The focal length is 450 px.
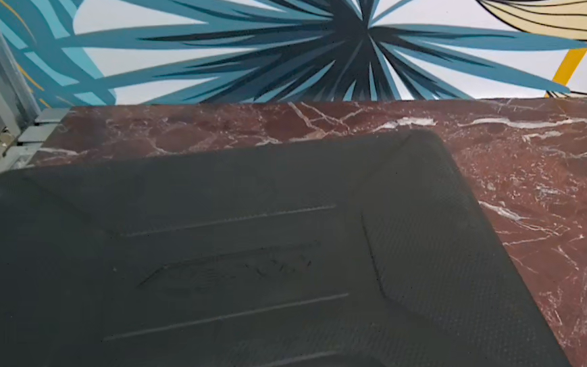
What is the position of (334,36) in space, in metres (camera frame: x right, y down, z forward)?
(0.041, -0.124, 0.428)

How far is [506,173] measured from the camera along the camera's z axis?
1.050 ft

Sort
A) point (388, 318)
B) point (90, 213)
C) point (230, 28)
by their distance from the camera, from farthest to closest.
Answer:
1. point (230, 28)
2. point (90, 213)
3. point (388, 318)

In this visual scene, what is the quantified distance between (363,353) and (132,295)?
9.0 centimetres

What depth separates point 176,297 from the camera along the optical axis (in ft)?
0.595

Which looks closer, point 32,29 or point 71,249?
point 71,249

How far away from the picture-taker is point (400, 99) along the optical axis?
1.482ft

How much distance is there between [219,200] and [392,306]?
98 millimetres

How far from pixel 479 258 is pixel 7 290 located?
18.0 centimetres

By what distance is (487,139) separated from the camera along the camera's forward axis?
1.168ft

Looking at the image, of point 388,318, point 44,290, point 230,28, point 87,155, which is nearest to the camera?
point 388,318

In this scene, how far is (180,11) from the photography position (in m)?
0.432

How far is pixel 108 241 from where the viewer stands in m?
0.211

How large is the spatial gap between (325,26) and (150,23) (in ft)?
0.481

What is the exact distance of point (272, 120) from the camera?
409mm

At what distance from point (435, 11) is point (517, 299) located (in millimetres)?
313

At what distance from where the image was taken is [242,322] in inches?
6.61

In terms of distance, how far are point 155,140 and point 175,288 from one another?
0.758ft

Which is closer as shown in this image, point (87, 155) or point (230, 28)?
point (87, 155)

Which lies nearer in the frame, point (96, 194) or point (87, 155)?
point (96, 194)

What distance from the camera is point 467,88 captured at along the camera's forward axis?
43.9cm

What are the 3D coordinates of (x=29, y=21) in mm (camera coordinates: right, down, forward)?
(-207, -121, 454)

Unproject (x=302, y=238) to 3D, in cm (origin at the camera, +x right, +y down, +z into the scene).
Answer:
(0.6, 2.3, 19.7)
